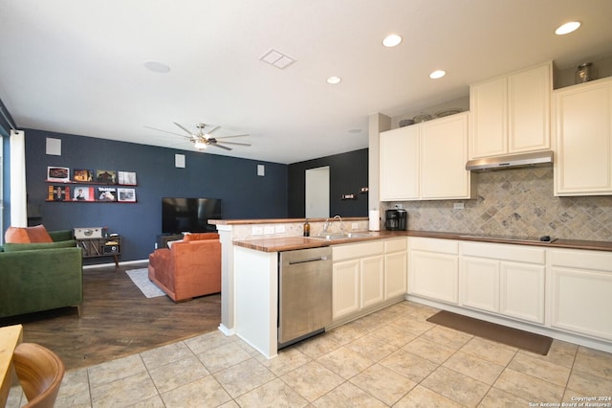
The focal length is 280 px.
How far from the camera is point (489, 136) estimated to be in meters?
3.11

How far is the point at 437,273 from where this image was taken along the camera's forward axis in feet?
10.9

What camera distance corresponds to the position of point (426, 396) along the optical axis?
1816 mm

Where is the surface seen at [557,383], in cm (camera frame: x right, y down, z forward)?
(176, 125, 194)

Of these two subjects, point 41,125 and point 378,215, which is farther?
point 41,125

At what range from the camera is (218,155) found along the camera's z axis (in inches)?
295

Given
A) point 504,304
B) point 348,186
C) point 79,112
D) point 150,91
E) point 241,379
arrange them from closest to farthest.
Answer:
1. point 241,379
2. point 504,304
3. point 150,91
4. point 79,112
5. point 348,186

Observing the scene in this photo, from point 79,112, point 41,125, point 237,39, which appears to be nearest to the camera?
point 237,39

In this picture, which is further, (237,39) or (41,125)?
(41,125)

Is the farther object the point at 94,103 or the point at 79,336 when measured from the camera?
the point at 94,103

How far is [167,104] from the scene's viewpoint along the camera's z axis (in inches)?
153

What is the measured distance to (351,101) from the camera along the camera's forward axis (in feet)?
12.4

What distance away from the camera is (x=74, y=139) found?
5578 mm

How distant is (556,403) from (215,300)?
3479 mm

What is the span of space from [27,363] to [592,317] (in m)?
3.67

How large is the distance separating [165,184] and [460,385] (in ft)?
22.0

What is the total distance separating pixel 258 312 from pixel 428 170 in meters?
2.72

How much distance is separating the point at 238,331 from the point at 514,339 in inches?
103

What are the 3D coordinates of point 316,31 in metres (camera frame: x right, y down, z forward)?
(0.09, -1.41, 2.26)

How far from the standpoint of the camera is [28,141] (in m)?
5.19

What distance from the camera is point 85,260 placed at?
18.6ft

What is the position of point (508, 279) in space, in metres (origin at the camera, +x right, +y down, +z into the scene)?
(2.03, 0.76, 2.79)

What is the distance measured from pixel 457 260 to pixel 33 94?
18.2 ft
